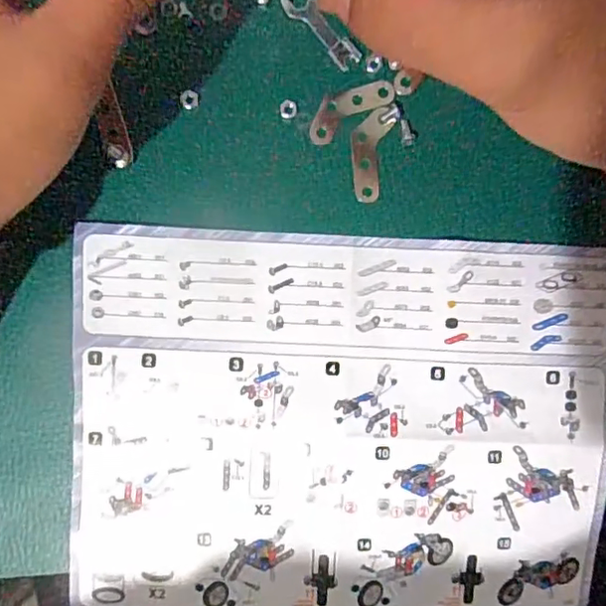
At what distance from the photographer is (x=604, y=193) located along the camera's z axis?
8.80 inches

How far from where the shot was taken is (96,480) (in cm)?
23.6

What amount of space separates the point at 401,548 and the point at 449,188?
0.506 feet

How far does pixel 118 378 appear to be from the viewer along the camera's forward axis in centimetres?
23.3

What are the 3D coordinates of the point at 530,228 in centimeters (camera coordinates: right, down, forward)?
(9.4, -3.1, 23.0)

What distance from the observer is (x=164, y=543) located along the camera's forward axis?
235mm

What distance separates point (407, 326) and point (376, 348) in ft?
0.05

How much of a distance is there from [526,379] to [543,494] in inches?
1.97

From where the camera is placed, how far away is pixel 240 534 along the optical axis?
0.23 meters

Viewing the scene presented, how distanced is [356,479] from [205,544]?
70 millimetres

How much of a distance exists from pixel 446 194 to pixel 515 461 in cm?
11.6

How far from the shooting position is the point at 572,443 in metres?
0.23

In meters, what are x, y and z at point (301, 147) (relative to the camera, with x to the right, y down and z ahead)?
(-0.001, -0.064, 0.233)

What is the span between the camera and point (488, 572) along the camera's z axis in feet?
0.79

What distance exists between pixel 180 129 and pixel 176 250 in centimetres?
5.0

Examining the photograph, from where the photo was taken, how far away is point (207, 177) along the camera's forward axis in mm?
237

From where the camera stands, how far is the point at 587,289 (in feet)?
0.75

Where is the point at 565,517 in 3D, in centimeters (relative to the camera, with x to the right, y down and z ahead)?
(11.3, 9.2, 23.5)
